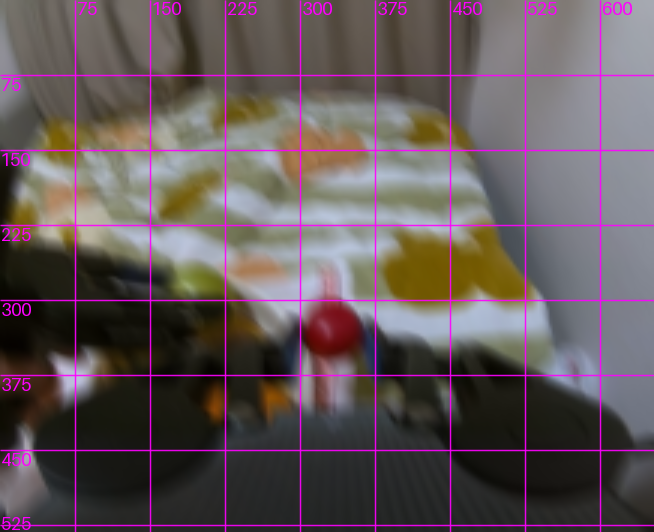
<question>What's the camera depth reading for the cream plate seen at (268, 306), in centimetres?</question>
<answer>Roughly 24.3 cm.</answer>
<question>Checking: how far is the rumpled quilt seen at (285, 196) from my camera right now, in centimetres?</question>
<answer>Around 67.8 cm.</answer>
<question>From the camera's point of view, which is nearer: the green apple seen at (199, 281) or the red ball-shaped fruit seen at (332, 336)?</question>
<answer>It's the red ball-shaped fruit.</answer>
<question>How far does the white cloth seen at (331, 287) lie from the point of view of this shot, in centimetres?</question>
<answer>Approximately 29.7 cm.</answer>
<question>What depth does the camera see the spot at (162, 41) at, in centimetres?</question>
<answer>Close to 80.8 cm.</answer>
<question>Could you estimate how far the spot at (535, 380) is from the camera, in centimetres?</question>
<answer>Estimated at 6.2 cm.</answer>
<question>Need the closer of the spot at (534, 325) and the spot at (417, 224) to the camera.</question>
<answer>The nearer one is the spot at (534, 325).</answer>
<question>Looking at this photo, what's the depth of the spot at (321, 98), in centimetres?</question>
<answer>It's 101.6 cm away.</answer>
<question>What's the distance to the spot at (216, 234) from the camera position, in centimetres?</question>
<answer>It's roughly 55.9 cm from the lens.</answer>
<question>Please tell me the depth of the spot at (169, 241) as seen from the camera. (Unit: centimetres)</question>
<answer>Roughly 54.2 cm.</answer>
